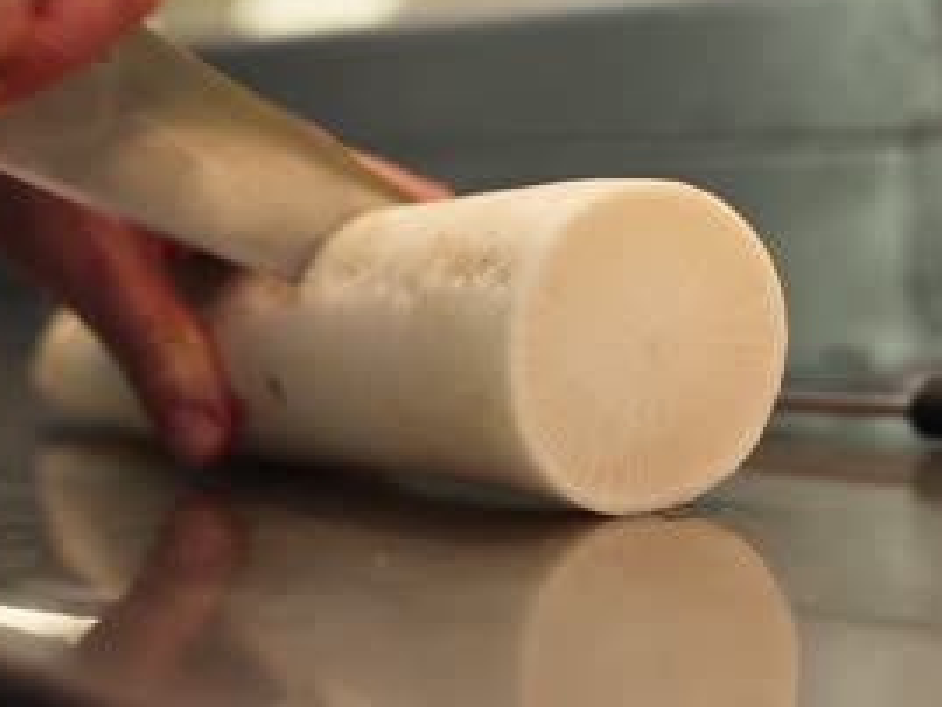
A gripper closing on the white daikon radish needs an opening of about 2.7 inches.
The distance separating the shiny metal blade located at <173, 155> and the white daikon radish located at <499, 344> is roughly 5.0 inches.
